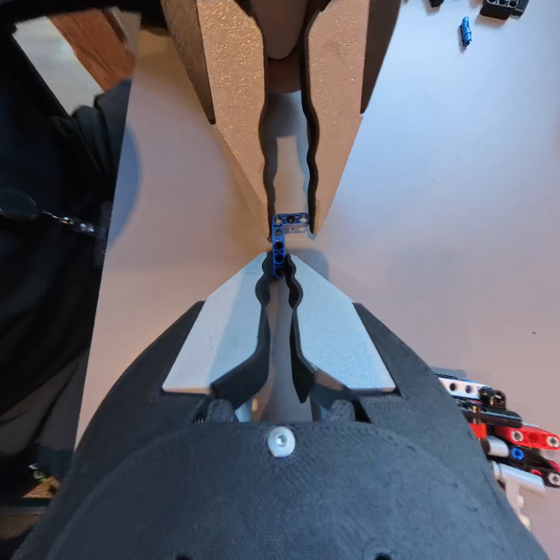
Prompt: Length of the straight line joining point x=237, y=382 and point x=158, y=290?
(A) 8 in
(B) 3 in
(C) 5 in
Response: C

Prompt: Can you tell how far point x=516, y=309 is from the camera?
(A) 11 in
(B) 6 in
Response: B

Prompt: More than 1.5 in between the camera and point x=237, y=382?
(A) Yes
(B) No
Response: A

Prompt: Point x=68, y=27 is further than point x=46, y=425 by how much?
(A) 16 in
(B) 4 in
(C) 2 in
(D) 8 in
Response: A

Prompt: distance from camera to point x=242, y=418?
(A) 3 in
(B) 6 in
Response: B

